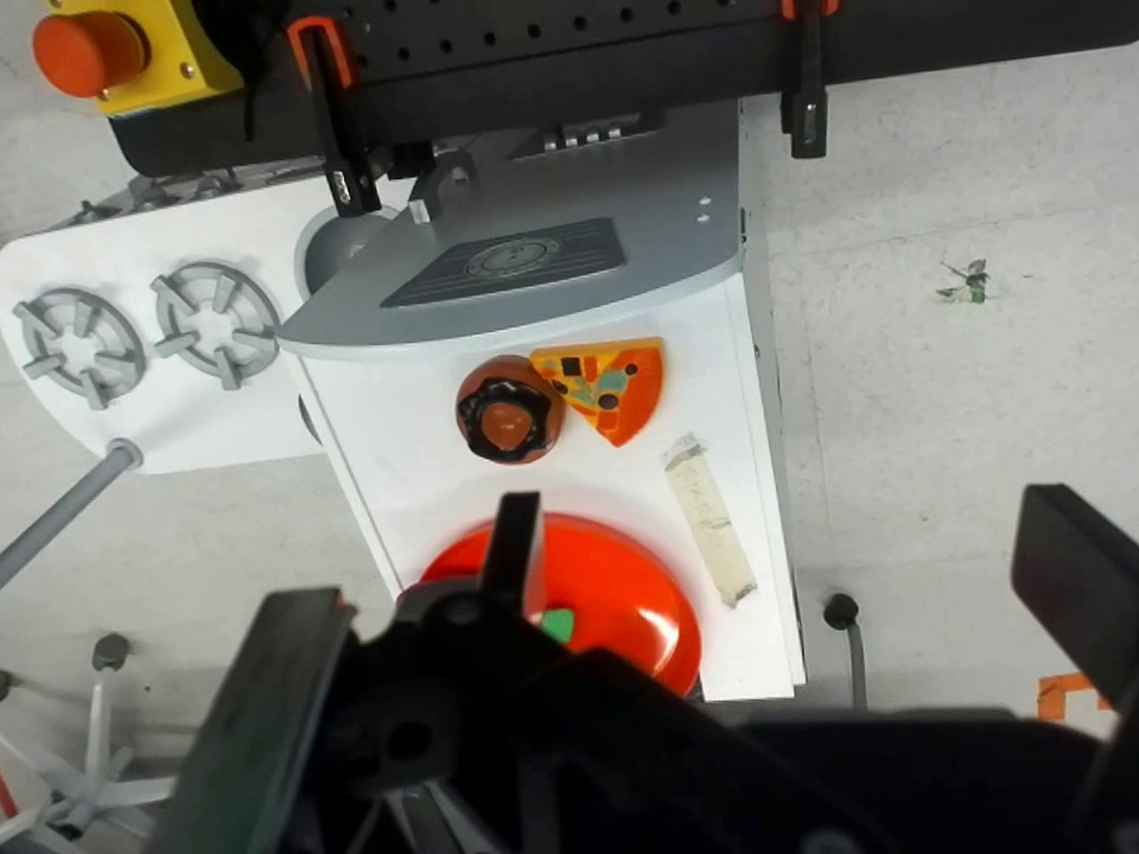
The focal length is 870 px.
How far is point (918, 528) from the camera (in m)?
1.478
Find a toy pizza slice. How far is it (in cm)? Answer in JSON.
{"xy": [604, 377], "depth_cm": 45.0}
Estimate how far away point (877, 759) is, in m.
0.090
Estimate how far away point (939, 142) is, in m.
1.154
